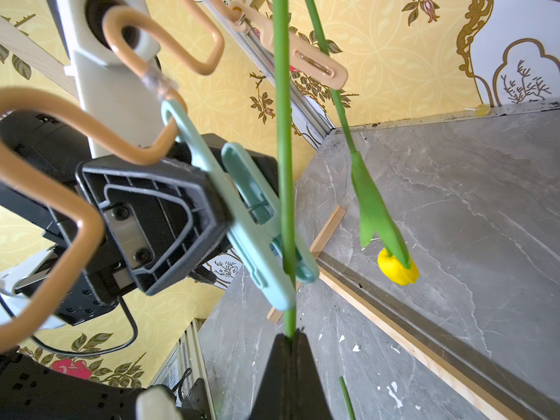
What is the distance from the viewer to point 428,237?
1.186 feet

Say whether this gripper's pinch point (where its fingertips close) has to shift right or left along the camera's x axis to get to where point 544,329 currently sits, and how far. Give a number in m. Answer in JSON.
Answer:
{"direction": "right", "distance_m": 0.262}

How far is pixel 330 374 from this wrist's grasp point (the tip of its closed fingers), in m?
0.326

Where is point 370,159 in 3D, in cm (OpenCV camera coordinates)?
(21.7, -11.3, 56.2)

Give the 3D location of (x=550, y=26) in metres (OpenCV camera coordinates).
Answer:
(0.356, -0.226, 0.302)

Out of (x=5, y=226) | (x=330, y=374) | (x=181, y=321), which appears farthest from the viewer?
(x=181, y=321)

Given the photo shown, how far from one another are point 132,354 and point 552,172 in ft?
3.251

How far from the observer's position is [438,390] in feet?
0.853

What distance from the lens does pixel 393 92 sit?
1.739 ft

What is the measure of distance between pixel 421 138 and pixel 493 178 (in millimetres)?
171

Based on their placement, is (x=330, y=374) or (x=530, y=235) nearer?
(x=530, y=235)

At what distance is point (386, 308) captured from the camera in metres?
0.347

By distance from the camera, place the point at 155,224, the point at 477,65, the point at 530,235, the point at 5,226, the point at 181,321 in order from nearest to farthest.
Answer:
the point at 155,224, the point at 530,235, the point at 477,65, the point at 5,226, the point at 181,321

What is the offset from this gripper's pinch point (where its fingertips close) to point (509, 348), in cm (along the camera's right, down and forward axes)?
(23.6, 8.3, 14.3)

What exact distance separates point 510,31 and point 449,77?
0.102m

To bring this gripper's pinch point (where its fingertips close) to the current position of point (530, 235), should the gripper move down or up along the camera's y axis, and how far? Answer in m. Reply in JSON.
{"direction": "up", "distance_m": 0.022}

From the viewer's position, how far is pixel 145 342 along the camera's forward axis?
0.716 m

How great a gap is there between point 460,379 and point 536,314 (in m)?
0.109

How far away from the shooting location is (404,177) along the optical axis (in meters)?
0.457

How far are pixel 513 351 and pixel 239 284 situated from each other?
0.561 meters

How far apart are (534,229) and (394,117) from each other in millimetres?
396

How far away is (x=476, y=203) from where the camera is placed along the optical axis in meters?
0.337

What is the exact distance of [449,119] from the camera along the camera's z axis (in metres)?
0.455

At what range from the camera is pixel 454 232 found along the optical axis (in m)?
0.338

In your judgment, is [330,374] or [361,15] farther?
[361,15]

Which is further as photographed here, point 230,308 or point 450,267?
point 230,308

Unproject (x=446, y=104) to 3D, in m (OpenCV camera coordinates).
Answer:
(0.339, -0.200, 0.474)
